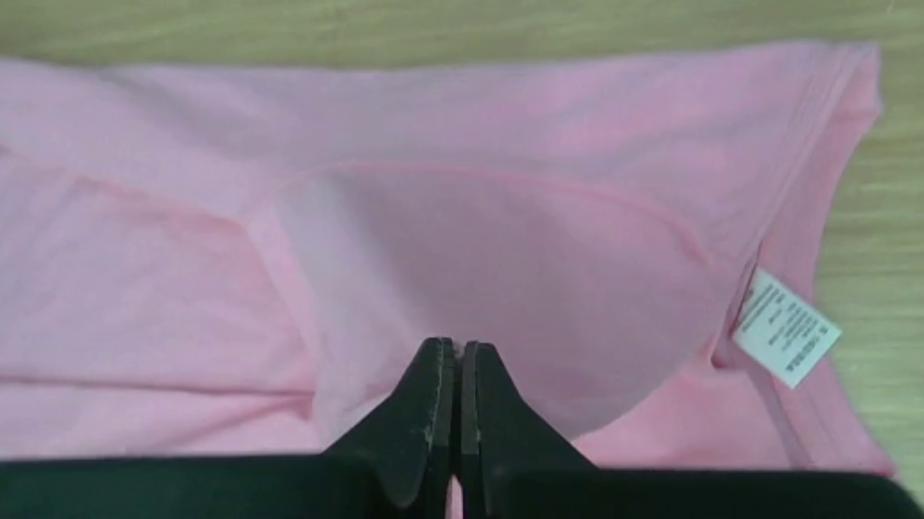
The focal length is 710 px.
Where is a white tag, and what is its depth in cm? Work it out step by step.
Location: (783, 333)
Edge pixels: (743, 302), (818, 360)
Size in the image = sqrt((818 - 743)^2 + (360 - 302)^2) = 95 px
True size: about 3.7 cm
Distance from the camera = focal length * true size / size in the image = 710 * 3.7 / 95 = 27.7 cm
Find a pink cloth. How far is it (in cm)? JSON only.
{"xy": [153, 257], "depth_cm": 37.3}
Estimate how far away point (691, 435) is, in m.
0.296
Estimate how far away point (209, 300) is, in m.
0.362
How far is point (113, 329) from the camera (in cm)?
37.7
